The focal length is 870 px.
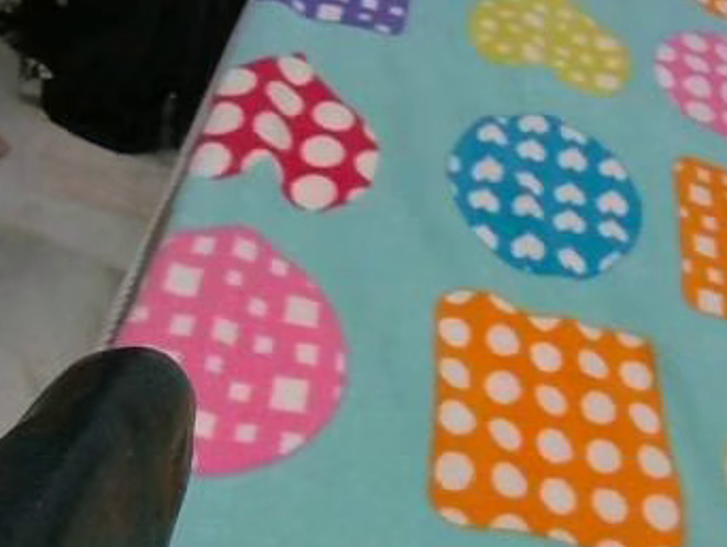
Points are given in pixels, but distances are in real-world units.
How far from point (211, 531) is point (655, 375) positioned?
0.26 m

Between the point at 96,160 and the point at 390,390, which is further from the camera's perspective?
the point at 96,160

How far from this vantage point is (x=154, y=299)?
16.72 inches

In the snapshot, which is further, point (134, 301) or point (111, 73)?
point (111, 73)

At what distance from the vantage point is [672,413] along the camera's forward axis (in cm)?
45.2

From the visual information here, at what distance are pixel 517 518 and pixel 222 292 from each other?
0.18m

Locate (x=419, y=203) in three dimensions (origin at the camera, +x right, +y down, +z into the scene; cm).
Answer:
(3.4, -4.0, 51.1)

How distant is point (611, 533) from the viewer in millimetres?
399

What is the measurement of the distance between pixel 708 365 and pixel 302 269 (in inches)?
9.31

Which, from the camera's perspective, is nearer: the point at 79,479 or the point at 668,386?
the point at 79,479

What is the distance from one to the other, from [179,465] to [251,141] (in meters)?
0.42

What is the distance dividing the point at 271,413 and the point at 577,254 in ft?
0.71

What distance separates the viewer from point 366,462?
396 mm

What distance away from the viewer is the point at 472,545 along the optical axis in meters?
0.38

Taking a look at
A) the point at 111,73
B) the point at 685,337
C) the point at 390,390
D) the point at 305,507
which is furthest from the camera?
the point at 111,73

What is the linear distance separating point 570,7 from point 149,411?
0.66 meters

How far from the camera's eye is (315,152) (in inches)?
20.39

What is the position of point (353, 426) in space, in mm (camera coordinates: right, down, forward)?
(-4, 73, 407)

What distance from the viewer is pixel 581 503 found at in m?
0.41

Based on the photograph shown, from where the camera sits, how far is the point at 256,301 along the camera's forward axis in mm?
439

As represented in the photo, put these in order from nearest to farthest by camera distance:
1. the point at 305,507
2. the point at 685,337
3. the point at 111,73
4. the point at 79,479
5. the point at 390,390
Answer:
the point at 79,479, the point at 305,507, the point at 390,390, the point at 685,337, the point at 111,73

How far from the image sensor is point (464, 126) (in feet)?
1.85

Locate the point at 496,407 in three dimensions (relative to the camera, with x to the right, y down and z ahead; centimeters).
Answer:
(6.8, 6.8, 43.1)
